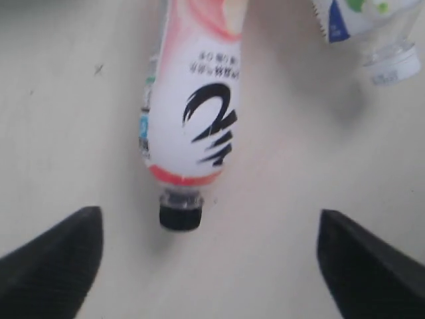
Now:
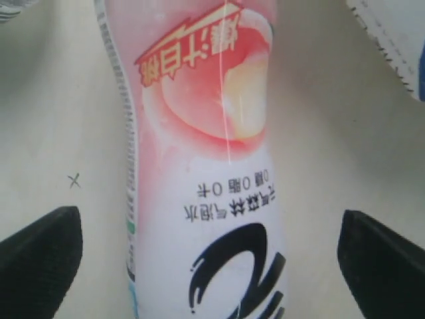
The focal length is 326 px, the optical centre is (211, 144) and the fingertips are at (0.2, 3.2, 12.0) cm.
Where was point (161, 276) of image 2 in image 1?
[169, 103]
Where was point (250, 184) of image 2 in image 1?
[227, 60]
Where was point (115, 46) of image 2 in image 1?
out of view
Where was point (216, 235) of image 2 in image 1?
[205, 83]
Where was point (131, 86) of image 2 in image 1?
out of view
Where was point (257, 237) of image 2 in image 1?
[225, 92]
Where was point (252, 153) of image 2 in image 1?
[231, 43]
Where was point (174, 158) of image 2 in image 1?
[190, 34]
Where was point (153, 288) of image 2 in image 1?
[162, 110]
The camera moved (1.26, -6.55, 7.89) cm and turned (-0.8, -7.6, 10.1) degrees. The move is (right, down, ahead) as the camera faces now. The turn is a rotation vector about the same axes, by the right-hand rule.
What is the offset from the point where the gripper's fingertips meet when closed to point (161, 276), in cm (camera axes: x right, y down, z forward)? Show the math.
Same point in image 1: (169, 103)
Lens distortion: small
With the camera's turn undone = (169, 103) rotated by (0.8, 7.6, -10.1) degrees = (205, 103)
Disparity in y = 103 - 276 = -173 px
Pixels from centre = 103 - 144 = -41 px
Depth = (focal length * move down - pixels from centre * move ahead) / disparity = (326 * (-6.55) - (-41) * 7.89) / (-173) = (-2135.3 - (-323.49)) / (-173) = -1811.81 / (-173) = 10.5 cm
Right of the camera = (x - centre x) * depth / focal length = (161 - 211) * 10.5 / 326 = -1.6 cm
Down from the camera = (y - centre y) * depth / focal length = (276 - 144) * 10.5 / 326 = 4.3 cm
From the fingertips = (right, down, depth) - fingertips = (-1.6, 4.3, 10.5) - (0.2, 3.2, 12.0) = (-1.8, 1.1, -1.5) cm
Between the fingers? yes
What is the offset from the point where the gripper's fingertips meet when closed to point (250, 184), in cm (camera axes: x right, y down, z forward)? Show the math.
Same point in image 1: (227, 60)
Lens distortion: small
With the camera's turn undone = (227, 60) rotated by (0.8, 7.6, -10.1) degrees = (255, 49)
Disparity in y = 49 - 184 = -135 px
Pixels from centre = 49 - 144 = -95 px
Depth = (focal length * move down - pixels from centre * move ahead) / disparity = (326 * (-6.55) - (-95) * 7.89) / (-135) = (-2135.3 - (-749.55)) / (-135) = -1385.75 / (-135) = 10.3 cm
Right of the camera = (x - centre x) * depth / focal length = (250 - 211) * 10.3 / 326 = 1.2 cm
Down from the camera = (y - centre y) * depth / focal length = (184 - 144) * 10.3 / 326 = 1.3 cm
From the fingertips = (right, down, depth) - fingertips = (1.2, 1.3, 10.3) - (0.2, 3.2, 12.0) = (1.0, -1.9, -1.7) cm
Between the fingers? no
